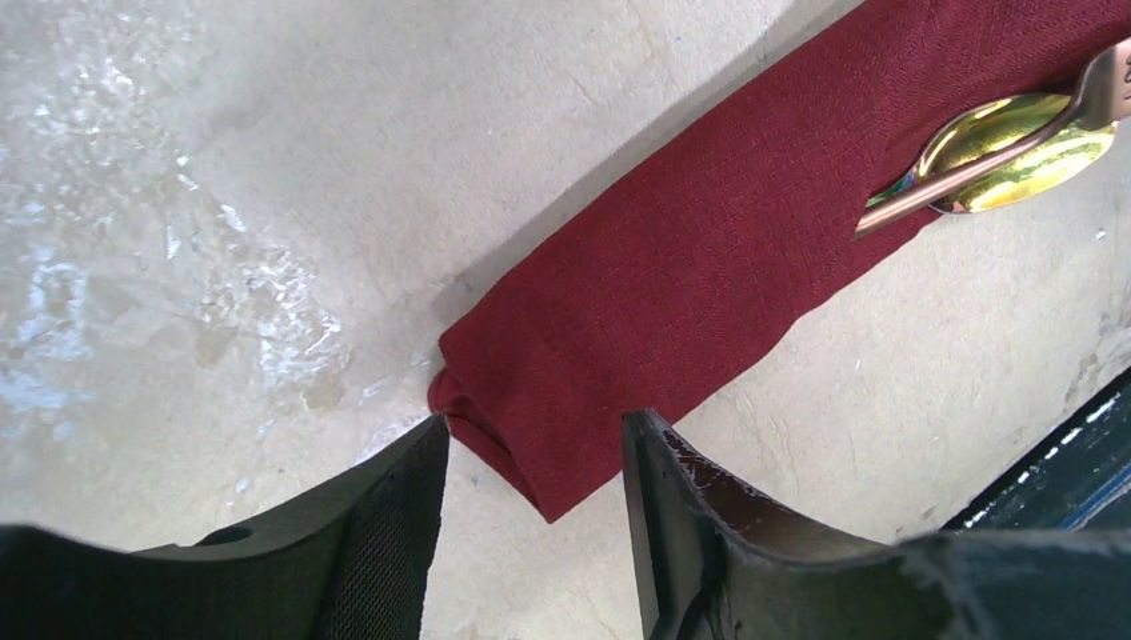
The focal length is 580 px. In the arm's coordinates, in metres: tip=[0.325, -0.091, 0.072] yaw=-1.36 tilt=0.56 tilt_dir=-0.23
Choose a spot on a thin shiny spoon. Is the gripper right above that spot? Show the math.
Thin shiny spoon: pixel (1096, 107)
Spot straight below the gripper: (519, 368)
Error right in the image ≈ 0.213 m
Error up in the image ≈ 0.081 m
Image right, in the arm's axes = (cos(yaw), sin(yaw)) = (cos(-1.36), sin(-1.36)) = (0.209, -0.978)
Image up, in the arm's axes = (-sin(yaw), cos(yaw)) = (0.978, 0.209)
Move = error right · image right + error up · image up = 0.213 · (0.209, -0.978) + 0.081 · (0.978, 0.209) = (0.124, -0.191) m
New position = tip + move = (0.325, -0.091) + (0.124, -0.191) = (0.449, -0.282) m
Distance to move = √(0.124² + (-0.191)²) = 0.228 m
Lined up (within 0.02 m)? 0.228 ≥ 0.02, so no
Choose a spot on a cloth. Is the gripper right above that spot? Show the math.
Cloth: pixel (670, 286)
Spot straight below the gripper: (519, 368)
Error right in the image ≈ 0.049 m
Error up in the image ≈ 0.024 m
Image right, in the arm's axes = (cos(yaw), sin(yaw)) = (cos(-1.36), sin(-1.36)) = (0.209, -0.978)
Image up, in the arm's axes = (-sin(yaw), cos(yaw)) = (0.978, 0.209)
Move = error right · image right + error up · image up = 0.049 · (0.209, -0.978) + 0.024 · (0.978, 0.209) = (0.034, -0.043) m
New position = tip + move = (0.325, -0.091) + (0.034, -0.043) = (0.359, -0.134) m
Distance to move = √(0.034² + (-0.043)²) = 0.055 m
Lined up (within 0.02 m)? 0.055 ≥ 0.02, so no
